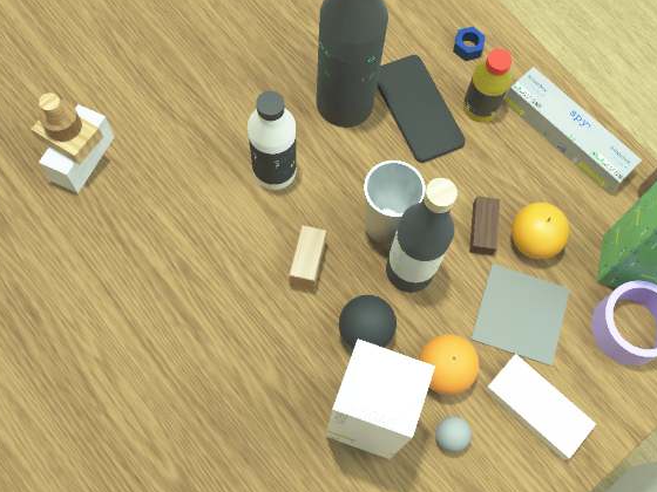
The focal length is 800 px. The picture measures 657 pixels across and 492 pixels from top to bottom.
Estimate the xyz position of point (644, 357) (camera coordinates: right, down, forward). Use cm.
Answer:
(36.8, 13.1, 90.2)

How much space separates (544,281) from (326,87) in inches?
14.19

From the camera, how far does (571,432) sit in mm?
889

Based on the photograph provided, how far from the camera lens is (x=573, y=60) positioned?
7.021ft

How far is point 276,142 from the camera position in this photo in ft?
2.936

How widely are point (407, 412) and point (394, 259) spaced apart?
0.753 ft

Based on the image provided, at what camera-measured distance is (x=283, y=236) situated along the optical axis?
98.5 cm

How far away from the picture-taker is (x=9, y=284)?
952mm

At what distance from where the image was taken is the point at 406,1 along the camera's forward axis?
3.659ft

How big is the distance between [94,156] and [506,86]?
513 mm

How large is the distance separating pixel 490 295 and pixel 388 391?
0.287 meters

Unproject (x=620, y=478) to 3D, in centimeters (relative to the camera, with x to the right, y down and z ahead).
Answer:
(65.6, 52.5, 174.4)

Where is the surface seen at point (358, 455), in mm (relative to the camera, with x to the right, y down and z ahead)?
(34, 236, 895)

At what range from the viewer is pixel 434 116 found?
104.3cm

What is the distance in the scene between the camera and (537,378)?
2.986 feet

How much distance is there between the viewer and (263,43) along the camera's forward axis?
3.546 ft
